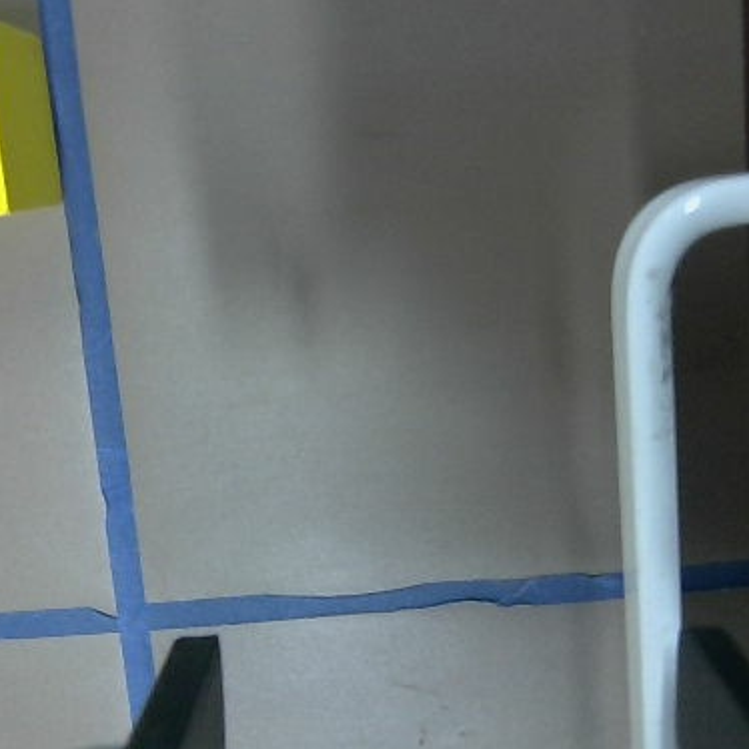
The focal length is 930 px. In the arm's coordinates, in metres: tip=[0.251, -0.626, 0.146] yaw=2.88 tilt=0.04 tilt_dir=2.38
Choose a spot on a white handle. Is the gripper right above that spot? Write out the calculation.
White handle: at (691, 211)
Where the gripper would land: (400, 449)
Error right in the image ≈ 0.039 m
Error up in the image ≈ 0.077 m
Image right, in the arm's axes = (cos(yaw), sin(yaw)) = (cos(2.88), sin(2.88)) = (-0.966, 0.259)
Image up, in the arm's axes = (-sin(yaw), cos(yaw)) = (-0.259, -0.966)
Move = error right × image right + error up × image up = 0.039 × (-0.966, 0.259) + 0.077 × (-0.259, -0.966) = (-0.058, -0.064) m
New position = tip + move = (0.251, -0.626) + (-0.058, -0.064) = (0.193, -0.690) m
Length of the move = √((-0.058)² + (-0.064)²) = 0.086 m
Lined up (within 0.02 m)? 0.086 ≥ 0.02, so no
